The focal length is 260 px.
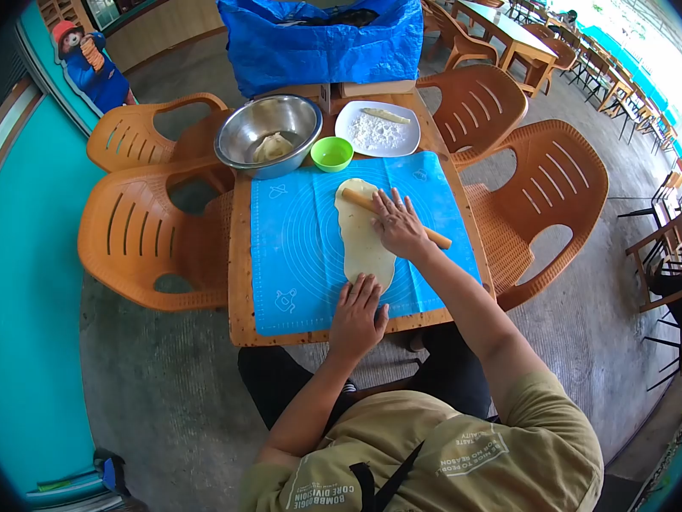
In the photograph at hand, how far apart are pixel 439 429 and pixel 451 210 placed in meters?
0.487

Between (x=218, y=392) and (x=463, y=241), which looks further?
(x=218, y=392)

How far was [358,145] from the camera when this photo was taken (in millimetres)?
652

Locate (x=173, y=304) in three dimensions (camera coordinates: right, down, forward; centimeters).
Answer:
(-50.2, 14.7, 66.1)

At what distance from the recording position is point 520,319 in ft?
3.467

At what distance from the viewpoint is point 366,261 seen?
0.552 m

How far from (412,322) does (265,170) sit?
50.0 cm

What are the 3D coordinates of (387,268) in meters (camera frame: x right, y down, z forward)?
(0.096, 0.025, 0.542)

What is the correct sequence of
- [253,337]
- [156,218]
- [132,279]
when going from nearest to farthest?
1. [253,337]
2. [132,279]
3. [156,218]

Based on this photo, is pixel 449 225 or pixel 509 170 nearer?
pixel 449 225

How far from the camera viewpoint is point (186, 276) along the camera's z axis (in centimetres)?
86.9

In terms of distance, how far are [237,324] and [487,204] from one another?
3.312ft

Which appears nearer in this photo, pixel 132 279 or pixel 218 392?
pixel 132 279

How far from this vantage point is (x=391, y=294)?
526mm

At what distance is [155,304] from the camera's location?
634 mm

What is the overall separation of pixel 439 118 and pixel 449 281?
0.967m

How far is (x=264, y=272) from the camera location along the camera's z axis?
549 mm

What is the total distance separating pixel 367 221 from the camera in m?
0.577

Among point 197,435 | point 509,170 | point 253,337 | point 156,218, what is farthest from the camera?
point 509,170

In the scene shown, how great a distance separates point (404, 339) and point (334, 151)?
77.5 cm

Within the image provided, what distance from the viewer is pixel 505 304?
743 millimetres

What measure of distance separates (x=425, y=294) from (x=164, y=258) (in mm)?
865

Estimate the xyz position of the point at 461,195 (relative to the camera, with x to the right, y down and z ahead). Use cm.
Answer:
(30.8, -15.5, 60.6)
